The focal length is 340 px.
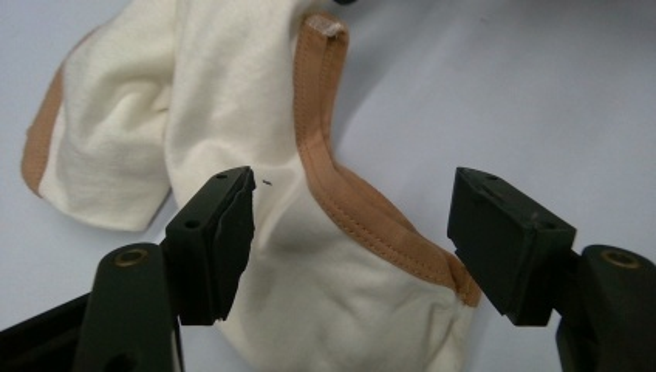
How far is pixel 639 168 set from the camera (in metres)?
0.142

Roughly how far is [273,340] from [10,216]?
14.4 centimetres

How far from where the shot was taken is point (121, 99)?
0.446 ft

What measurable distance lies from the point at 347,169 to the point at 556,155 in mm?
92

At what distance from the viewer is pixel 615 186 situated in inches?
5.49

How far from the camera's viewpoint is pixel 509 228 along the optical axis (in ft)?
0.235

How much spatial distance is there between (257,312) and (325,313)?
0.079 feet

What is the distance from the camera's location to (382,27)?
7.20 inches

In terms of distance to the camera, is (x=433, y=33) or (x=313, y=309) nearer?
(x=313, y=309)

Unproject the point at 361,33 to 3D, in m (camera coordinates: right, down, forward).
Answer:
(0.018, -0.083, 0.182)

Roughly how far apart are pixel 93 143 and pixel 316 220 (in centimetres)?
9.3

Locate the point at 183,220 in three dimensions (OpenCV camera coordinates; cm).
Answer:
(-3.0, 0.7, 7.0)

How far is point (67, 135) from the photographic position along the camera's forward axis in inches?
5.18

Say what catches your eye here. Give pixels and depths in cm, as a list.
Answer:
- tan binding (362, 208): 11.3 cm

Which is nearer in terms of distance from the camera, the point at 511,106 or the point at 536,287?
the point at 536,287

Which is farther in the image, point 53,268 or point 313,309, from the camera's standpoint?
point 53,268

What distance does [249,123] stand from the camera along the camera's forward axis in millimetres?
121

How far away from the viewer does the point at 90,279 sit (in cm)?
14.1
